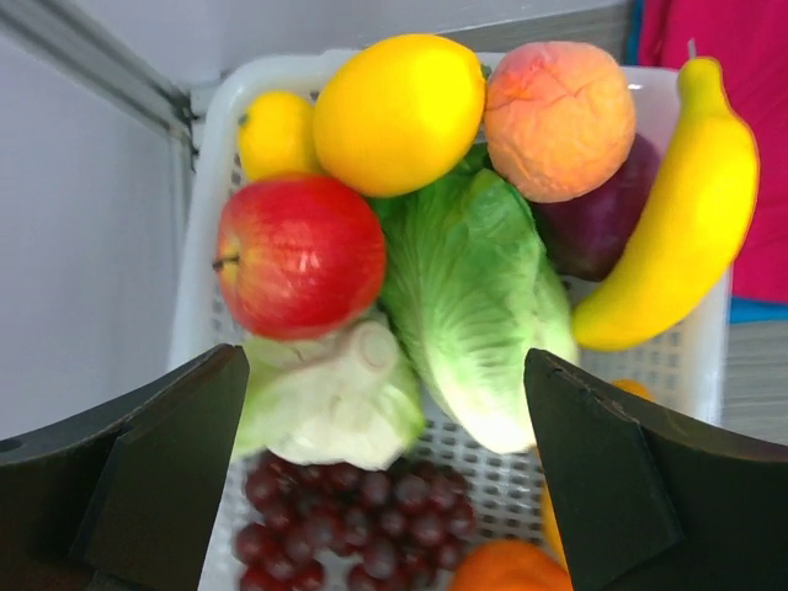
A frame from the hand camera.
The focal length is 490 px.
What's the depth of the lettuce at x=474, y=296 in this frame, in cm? 23.0 centimeters
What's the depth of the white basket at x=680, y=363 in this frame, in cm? 22.5 centimeters
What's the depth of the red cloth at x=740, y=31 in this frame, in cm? 28.4 centimeters
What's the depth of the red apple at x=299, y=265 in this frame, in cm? 19.5 centimeters
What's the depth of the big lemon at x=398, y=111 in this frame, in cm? 19.6 centimeters
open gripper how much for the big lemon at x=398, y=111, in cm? 7.4 centimeters
